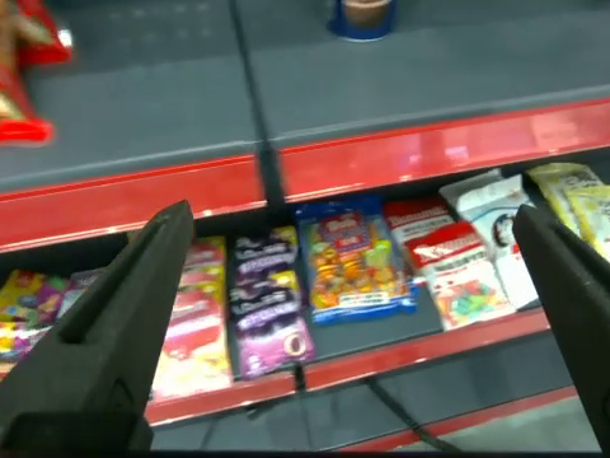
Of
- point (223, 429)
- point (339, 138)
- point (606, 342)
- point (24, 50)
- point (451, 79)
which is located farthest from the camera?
point (223, 429)

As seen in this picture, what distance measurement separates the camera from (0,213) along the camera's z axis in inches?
11.78

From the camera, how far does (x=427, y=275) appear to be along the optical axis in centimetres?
69.5

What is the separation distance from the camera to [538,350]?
102.7 centimetres

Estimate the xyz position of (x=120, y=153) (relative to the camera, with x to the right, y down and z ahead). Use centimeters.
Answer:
(-13.5, -5.5, 31.4)

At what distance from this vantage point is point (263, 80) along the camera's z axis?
37.5cm

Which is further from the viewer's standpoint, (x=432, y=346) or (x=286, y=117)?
(x=432, y=346)

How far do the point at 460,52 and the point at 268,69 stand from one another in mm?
179

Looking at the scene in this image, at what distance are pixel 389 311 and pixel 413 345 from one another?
0.213 ft

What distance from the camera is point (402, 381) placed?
1.00 metres

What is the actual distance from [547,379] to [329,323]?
2.204ft

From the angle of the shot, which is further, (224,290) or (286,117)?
(224,290)

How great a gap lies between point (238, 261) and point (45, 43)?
430 millimetres

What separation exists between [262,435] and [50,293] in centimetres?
53.7

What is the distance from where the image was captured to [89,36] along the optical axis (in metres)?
0.45

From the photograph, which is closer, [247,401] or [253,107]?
[253,107]

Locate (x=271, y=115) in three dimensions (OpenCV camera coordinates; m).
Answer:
(-0.027, -0.090, 0.338)

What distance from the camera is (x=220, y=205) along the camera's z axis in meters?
0.32

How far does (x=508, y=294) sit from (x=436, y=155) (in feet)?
1.50

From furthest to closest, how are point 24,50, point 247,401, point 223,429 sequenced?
point 223,429
point 247,401
point 24,50

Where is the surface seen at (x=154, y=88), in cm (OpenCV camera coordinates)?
(-13.1, -12.2, 37.5)

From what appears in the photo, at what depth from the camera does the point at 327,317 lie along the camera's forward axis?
658 millimetres

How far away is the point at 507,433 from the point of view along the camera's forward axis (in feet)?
3.29
